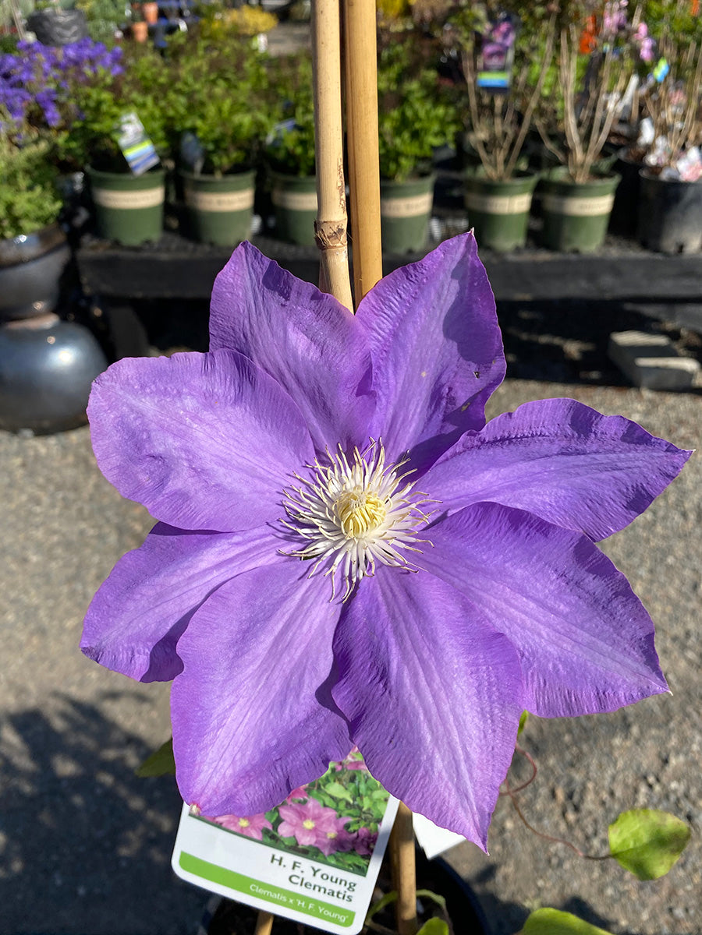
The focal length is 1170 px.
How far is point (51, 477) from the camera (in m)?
2.640
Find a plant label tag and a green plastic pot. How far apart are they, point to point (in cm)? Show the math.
Plant label tag: at (136, 144), depth ≈ 263.8 cm
Green plastic pot: at (576, 211), depth ≈ 265.4 cm
Difference in the image plane ≈ 100.4 cm
Depth difference = 265.4 - 263.8 = 1.6 cm
Distance = sqrt(difference in the image plane^2 + depth difference^2) = sqrt(100.4^2 + 1.6^2) = 100.4 cm
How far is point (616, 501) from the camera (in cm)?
100.6
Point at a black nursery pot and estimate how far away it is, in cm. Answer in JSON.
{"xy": [626, 196], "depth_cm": 293.6}
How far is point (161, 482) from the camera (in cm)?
100.2
